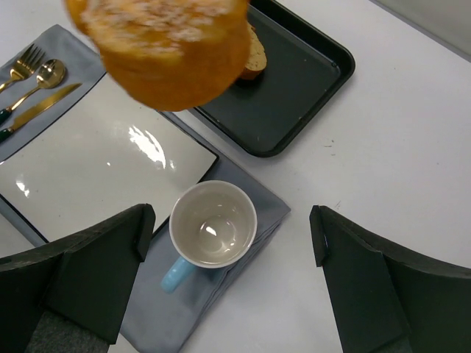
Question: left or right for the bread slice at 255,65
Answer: Right

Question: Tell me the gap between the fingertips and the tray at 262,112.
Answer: 305 mm

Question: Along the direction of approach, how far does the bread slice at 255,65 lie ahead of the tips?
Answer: 316 mm

